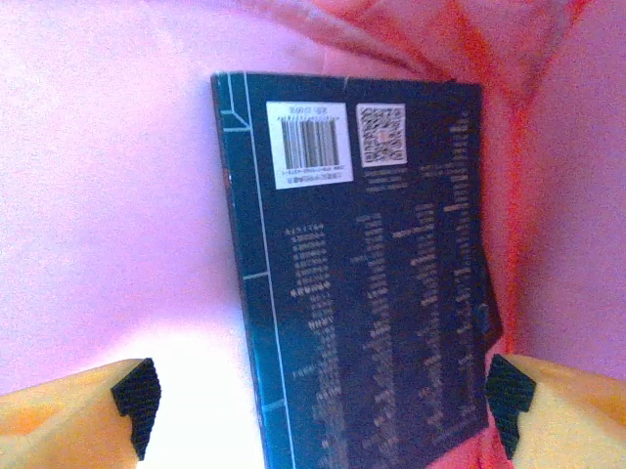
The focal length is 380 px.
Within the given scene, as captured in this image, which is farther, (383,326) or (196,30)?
(383,326)

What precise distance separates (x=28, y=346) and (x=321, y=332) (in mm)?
101

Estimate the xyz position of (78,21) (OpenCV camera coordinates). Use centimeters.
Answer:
(-7.9, -7.1, 12.6)

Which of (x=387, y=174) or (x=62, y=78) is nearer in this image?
(x=62, y=78)

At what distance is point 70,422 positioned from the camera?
63 mm

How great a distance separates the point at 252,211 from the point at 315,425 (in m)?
0.09

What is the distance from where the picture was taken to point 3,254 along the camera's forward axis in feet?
0.39

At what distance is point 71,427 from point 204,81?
124 millimetres

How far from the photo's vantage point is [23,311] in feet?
0.40

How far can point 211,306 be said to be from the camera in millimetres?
153

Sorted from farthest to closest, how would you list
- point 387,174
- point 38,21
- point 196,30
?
point 387,174 → point 196,30 → point 38,21

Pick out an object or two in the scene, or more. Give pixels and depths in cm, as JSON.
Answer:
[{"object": "dark book", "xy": [372, 294], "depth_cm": 16.7}]

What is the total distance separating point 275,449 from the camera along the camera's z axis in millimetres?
148

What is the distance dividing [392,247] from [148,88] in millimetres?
117

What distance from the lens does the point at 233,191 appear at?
0.14 meters

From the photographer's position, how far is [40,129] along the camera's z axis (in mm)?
123

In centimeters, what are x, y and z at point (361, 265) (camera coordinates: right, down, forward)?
(1.9, 1.3, 16.4)

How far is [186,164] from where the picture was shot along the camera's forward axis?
0.14 metres
